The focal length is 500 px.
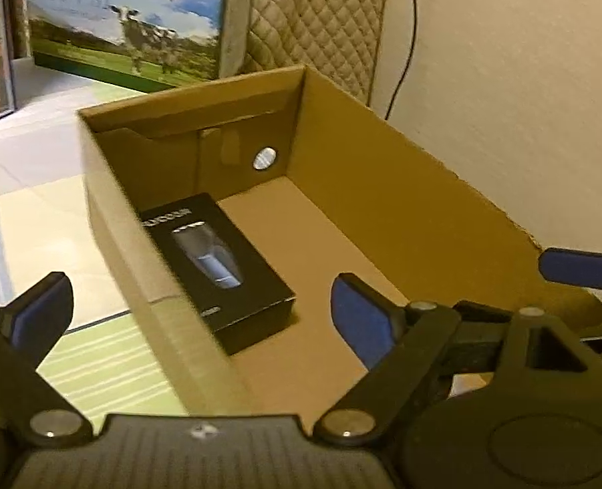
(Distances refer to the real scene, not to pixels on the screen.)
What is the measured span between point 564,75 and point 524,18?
0.112 meters

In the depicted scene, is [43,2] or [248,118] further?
[43,2]

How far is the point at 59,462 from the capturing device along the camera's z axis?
5.3 centimetres

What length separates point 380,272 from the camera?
0.444m

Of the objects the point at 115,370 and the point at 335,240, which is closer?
the point at 115,370

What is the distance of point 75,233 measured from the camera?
15.90 inches

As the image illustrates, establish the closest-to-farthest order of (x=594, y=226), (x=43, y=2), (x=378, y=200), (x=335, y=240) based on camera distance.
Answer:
(x=378, y=200) → (x=335, y=240) → (x=43, y=2) → (x=594, y=226)

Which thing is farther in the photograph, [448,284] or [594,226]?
[594,226]

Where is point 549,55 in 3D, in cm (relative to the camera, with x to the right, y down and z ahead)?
(41.7, -27.9, 69.8)

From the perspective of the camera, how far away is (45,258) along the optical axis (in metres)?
0.378

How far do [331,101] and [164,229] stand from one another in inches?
7.00

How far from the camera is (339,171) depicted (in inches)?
17.52

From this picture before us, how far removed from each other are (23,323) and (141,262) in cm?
17.7

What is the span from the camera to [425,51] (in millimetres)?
883

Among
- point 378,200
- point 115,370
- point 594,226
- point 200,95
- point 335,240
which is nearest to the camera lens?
point 115,370

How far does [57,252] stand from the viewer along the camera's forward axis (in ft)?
1.262

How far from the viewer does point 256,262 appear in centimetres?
36.7

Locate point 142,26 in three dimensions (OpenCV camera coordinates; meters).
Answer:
(-0.177, -0.248, 0.510)

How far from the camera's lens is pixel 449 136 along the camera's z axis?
0.922 m

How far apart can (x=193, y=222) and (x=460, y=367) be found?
0.305 m

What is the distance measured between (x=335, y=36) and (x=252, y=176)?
49.9 centimetres

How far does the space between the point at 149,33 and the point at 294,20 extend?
336 millimetres

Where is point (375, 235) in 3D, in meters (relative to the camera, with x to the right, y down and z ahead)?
(0.066, -0.007, 0.435)
